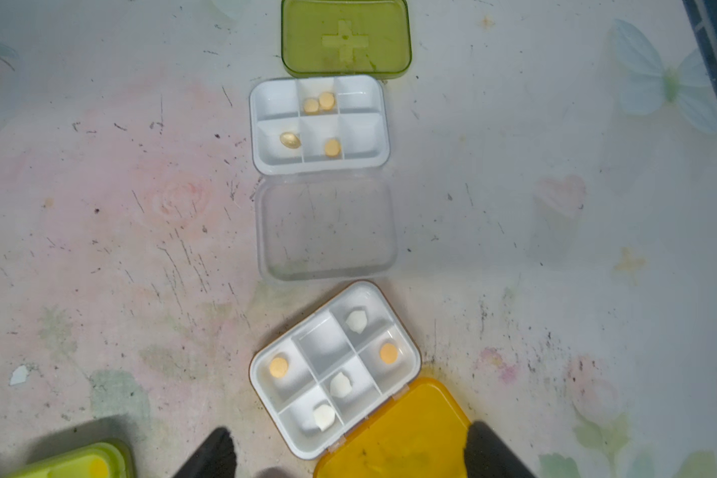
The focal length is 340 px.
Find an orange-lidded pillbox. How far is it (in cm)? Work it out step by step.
Location: (335, 372)
Edges: (316, 468), (439, 382)
Size in the image = √((439 - 316)² + (468 - 382)²) = 150 px
Real size ≈ 9.4 cm
Distance = focal length × real size / size in the image = 340 × 9.4 / 150 = 21.3 cm
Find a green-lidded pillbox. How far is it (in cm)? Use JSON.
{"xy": [345, 34], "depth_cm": 27.4}
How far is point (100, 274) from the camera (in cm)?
23.1
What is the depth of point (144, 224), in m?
0.239
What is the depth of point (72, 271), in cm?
23.0
